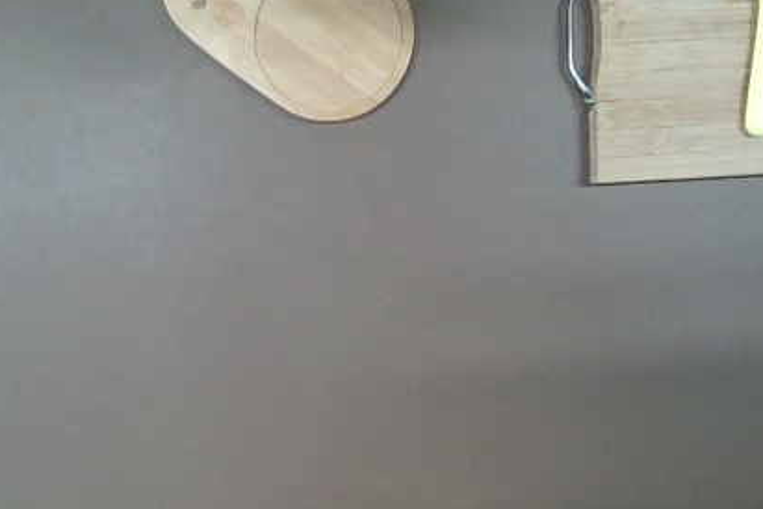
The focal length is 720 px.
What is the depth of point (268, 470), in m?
0.638
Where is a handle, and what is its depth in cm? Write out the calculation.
Position in the image: (760, 91)
Opposite edges: (760, 4), (760, 134)
Span in pixels = 134 - 4 = 130 px
Actual span ~ 10.1 cm
Distance = focal length * actual span / span in pixels = 720 * 10.1 / 130 = 55.9 cm
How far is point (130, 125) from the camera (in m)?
0.598
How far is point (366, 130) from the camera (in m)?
0.598
